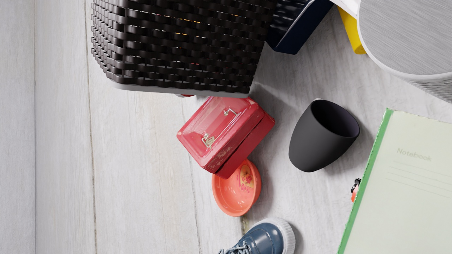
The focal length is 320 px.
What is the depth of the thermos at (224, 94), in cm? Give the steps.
Edges: (191, 64), (247, 94)
Physical size across the line of sight ~ 14.4 cm
Apparent size = sqrt((247 - 191)**2 + (94 - 64)**2) = 64 px
Depth = focal length * physical size / apparent size = 320 * 14.4 / 64 = 72.0 cm
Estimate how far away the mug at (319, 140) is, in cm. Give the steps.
Edges: (343, 107), (296, 167)
Physical size across the line of sight ~ 12.2 cm
Apparent size = sqrt((343 - 296)**2 + (167 - 107)**2) = 76 px
Depth = focal length * physical size / apparent size = 320 * 12.2 / 76 = 51.4 cm
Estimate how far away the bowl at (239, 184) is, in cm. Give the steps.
Edges: (214, 199), (261, 177)
Physical size across the line of sight ~ 10.4 cm
Apparent size = sqrt((261 - 214)**2 + (199 - 177)**2) = 52 px
Depth = focal length * physical size / apparent size = 320 * 10.4 / 52 = 64.0 cm
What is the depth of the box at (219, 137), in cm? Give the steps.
Edges: (256, 102), (200, 166)
Physical size across the line of sight ~ 16.6 cm
Apparent size = sqrt((256 - 200)**2 + (166 - 102)**2) = 85 px
Depth = focal length * physical size / apparent size = 320 * 16.6 / 85 = 62.5 cm
